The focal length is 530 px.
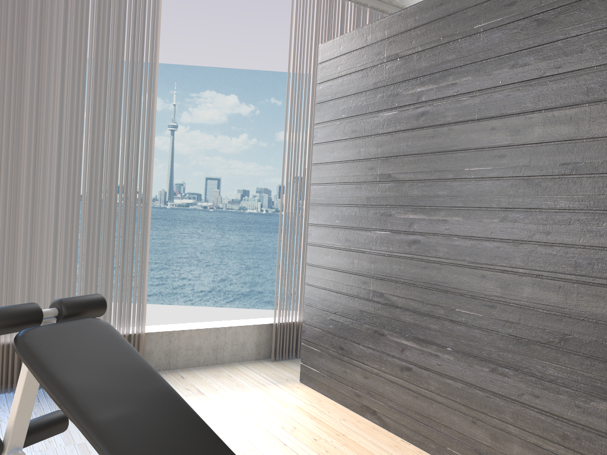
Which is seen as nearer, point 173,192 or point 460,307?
point 460,307

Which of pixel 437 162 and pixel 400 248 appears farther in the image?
pixel 400 248

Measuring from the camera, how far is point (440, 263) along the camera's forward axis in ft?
7.91

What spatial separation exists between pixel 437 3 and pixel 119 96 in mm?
1855

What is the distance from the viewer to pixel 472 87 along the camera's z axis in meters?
2.29

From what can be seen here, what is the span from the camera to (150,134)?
10.6ft

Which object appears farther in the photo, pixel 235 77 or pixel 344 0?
pixel 235 77

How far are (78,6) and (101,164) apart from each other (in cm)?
89

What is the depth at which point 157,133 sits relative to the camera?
32010mm

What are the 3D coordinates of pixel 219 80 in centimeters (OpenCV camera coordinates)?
(-516, -896, 3210)

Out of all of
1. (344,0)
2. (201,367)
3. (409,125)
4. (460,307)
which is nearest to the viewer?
(460,307)

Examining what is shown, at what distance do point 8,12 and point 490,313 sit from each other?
9.33ft

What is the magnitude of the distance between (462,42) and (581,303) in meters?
1.23

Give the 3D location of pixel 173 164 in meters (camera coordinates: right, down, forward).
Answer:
(-7.91, -3.82, 32.10)

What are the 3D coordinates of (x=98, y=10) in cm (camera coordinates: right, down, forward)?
(-119, -125, 303)

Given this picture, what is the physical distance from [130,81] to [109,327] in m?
1.89

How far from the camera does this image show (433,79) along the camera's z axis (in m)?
2.49

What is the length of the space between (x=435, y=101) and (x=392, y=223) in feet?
2.07

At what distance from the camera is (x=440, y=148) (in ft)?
7.98

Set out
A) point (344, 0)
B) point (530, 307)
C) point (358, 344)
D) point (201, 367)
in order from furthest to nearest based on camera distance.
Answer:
point (344, 0), point (201, 367), point (358, 344), point (530, 307)

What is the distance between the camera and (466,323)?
227 cm

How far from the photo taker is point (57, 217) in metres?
3.00

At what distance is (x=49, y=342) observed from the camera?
153 cm
